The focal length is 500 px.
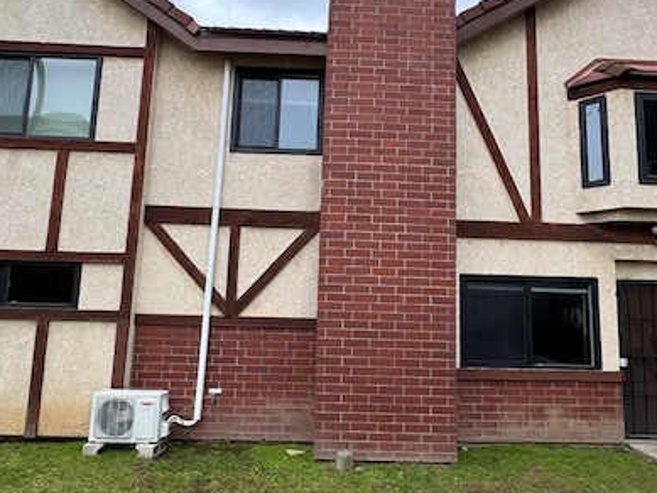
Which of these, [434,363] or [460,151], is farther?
[460,151]

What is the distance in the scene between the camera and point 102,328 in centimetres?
651

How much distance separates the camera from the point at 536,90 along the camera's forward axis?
7246mm

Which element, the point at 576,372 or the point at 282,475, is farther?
the point at 576,372

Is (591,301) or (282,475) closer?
(282,475)

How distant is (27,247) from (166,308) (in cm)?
191

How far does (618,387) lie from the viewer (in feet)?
21.9

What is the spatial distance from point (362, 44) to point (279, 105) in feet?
4.93

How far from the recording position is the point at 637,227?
22.7ft

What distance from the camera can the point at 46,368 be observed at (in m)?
6.43

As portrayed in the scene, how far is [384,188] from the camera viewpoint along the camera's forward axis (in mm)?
6151

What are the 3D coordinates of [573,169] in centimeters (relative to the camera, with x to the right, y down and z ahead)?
(350, -110, 708)

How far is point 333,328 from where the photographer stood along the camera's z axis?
5.93 m

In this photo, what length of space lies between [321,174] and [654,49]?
5.46m

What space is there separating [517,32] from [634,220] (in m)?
3.19

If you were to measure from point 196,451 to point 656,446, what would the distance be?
5.97 m

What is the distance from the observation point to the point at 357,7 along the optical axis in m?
6.46

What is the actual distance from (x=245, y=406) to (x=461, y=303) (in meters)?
3.18

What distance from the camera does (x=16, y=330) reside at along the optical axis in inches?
256

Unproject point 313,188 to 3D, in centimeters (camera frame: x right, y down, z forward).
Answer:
(-20, -80, 695)

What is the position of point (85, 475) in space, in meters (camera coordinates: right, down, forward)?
(-2.49, 2.35, 5.28)
